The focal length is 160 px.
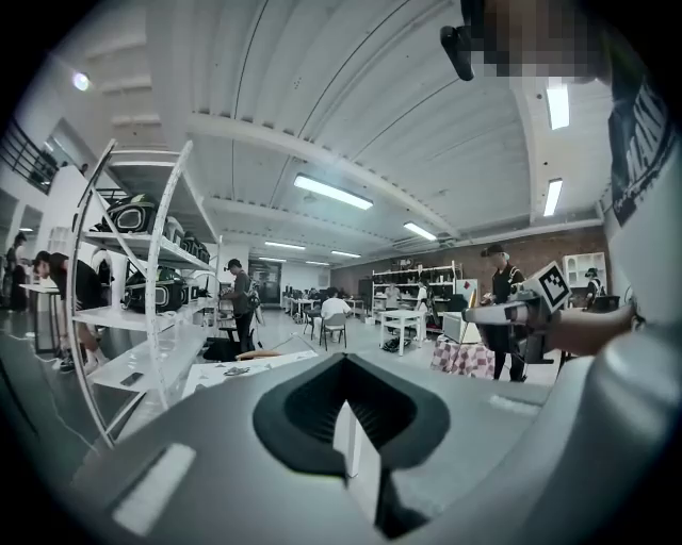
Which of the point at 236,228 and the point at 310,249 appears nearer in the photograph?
the point at 236,228

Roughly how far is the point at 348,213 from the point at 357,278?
8.630 feet

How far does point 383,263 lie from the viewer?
5367mm

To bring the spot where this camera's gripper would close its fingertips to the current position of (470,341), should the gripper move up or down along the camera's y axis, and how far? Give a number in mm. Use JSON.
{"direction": "down", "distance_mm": 583}

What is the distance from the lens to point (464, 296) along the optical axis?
3.214 meters

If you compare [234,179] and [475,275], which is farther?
[475,275]

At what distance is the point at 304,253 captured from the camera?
5.339 meters

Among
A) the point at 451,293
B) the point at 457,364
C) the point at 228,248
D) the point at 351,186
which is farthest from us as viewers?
the point at 228,248

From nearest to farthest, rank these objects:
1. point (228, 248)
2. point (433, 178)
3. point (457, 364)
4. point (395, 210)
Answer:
point (457, 364)
point (433, 178)
point (395, 210)
point (228, 248)

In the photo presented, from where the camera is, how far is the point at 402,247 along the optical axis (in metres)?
4.833

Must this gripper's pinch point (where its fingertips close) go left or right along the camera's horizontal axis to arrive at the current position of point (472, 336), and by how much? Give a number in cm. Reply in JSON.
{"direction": "right", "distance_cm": 122.6}

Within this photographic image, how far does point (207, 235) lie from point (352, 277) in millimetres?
4492

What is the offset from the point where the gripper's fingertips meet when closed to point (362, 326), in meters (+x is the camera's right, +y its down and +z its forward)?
(0.681, 1.634, 4.843)

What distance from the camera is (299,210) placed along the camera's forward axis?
10.808 ft

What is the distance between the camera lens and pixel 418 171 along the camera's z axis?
192.2 centimetres

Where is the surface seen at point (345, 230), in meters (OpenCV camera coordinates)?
(0.121, -1.127, 4.122)

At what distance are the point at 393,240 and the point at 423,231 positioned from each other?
1.874 meters

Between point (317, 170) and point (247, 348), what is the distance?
2.492 m

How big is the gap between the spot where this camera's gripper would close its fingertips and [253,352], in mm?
1416

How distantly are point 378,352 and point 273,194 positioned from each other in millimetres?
3566

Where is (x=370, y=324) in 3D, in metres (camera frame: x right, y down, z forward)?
(1.004, 1.755, 5.359)

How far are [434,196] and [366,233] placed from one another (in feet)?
7.353

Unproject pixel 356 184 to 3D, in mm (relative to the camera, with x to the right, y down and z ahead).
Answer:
(244, -1422, 2374)

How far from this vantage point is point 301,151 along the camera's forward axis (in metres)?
1.475

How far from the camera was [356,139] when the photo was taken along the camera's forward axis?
1505mm

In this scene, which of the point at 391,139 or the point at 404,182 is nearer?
the point at 391,139

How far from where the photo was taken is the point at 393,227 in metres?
4.033
